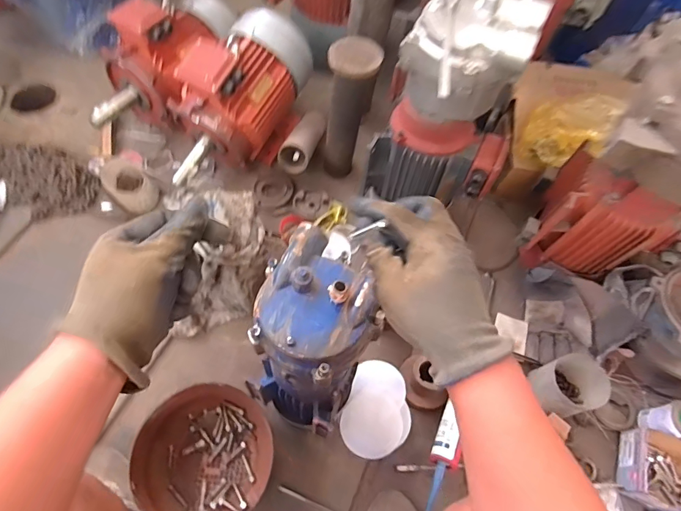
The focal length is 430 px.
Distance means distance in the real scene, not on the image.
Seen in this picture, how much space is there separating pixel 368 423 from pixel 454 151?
2.021 feet

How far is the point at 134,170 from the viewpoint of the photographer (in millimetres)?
1153

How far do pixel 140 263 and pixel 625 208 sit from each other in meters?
0.936

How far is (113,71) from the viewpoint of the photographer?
1.183m

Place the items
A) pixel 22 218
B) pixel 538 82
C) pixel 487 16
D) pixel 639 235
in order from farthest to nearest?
pixel 538 82
pixel 22 218
pixel 639 235
pixel 487 16

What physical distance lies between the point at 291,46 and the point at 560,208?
2.737 feet

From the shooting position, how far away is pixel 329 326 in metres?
0.556

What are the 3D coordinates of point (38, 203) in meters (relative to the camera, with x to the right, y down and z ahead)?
(-0.805, -0.139, 1.104)

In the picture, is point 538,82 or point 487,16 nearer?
point 487,16

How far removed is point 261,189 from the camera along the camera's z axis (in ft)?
4.060

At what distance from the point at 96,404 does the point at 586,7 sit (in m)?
1.364

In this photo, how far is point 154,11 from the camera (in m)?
1.084

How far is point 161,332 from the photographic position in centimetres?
35.9

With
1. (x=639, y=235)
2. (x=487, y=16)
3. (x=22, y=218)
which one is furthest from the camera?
(x=22, y=218)

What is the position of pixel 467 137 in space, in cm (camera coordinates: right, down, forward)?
(27.5, -25.6, 94.2)

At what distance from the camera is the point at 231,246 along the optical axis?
2.847ft

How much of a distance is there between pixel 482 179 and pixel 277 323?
608mm

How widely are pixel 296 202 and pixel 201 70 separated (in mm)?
404

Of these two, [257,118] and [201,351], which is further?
[257,118]

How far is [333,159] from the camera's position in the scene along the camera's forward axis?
1.247m

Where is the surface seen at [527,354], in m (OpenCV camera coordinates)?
(0.456, 0.241, 1.068)

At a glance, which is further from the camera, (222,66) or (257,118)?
(257,118)

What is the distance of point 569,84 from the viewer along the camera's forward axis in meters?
1.253
